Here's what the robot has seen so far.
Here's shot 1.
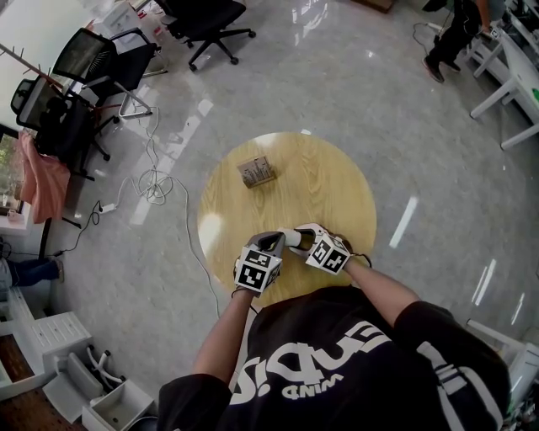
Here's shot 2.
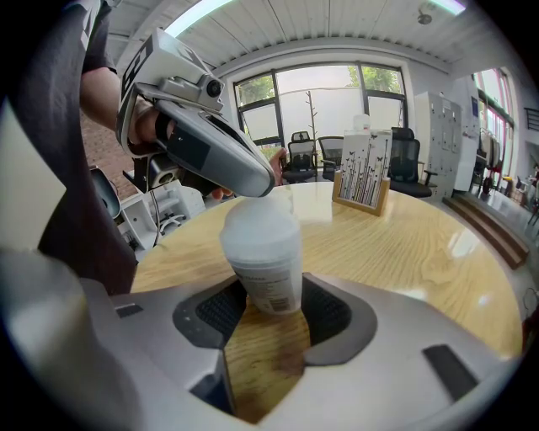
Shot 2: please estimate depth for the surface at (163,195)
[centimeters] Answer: 179
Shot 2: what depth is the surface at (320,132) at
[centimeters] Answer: 219
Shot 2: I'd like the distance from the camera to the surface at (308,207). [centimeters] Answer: 26
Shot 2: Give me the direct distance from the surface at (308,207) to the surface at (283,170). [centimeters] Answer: 205
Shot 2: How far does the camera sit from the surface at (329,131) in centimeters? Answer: 212
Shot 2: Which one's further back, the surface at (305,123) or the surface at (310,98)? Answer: surface at (305,123)
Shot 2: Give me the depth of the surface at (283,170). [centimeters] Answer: 218
